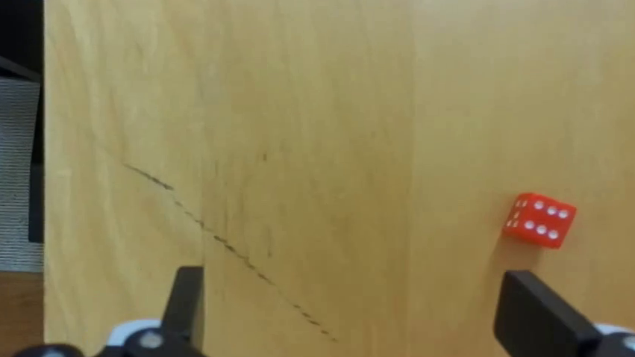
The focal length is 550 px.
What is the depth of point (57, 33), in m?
0.219
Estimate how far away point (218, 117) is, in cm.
21.0
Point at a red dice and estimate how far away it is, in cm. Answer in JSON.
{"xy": [539, 220], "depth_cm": 18.3}
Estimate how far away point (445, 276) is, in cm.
20.0
